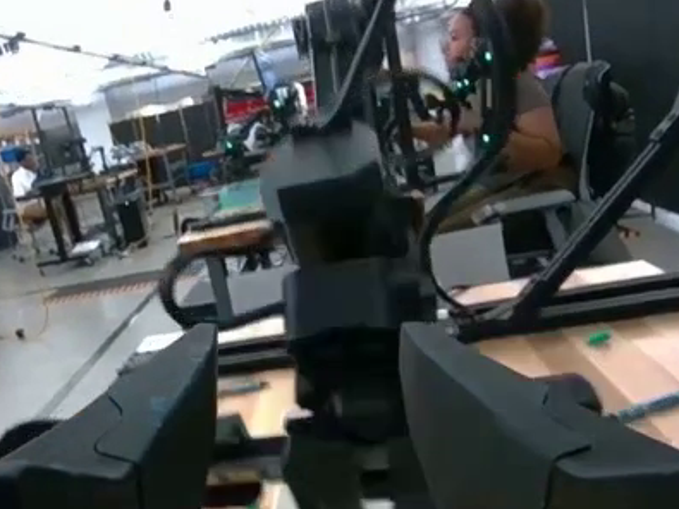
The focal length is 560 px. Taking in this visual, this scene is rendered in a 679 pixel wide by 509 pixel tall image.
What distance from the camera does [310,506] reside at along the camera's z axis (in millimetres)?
239

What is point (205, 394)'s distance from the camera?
8.5cm

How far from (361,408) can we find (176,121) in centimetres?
564.5

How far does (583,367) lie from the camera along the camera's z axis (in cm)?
60.2

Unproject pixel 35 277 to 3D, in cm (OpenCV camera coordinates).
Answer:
(-306.5, 23.3, 524.6)

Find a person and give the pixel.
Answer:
(518, 69)

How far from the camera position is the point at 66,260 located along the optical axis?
561.8 cm

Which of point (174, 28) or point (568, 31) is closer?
point (568, 31)

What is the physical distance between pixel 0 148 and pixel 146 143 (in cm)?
146.6

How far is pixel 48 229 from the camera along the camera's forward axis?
561.1 centimetres

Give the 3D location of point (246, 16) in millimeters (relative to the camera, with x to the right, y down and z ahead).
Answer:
(-895, -2277, 5240)

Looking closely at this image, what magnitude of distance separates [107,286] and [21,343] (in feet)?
3.632

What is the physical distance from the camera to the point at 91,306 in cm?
424.4

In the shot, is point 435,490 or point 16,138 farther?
point 16,138

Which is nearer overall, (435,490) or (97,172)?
(435,490)

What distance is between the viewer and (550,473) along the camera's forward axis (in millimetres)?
64

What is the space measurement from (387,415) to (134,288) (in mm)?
4670

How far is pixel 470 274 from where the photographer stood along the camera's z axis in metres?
1.715
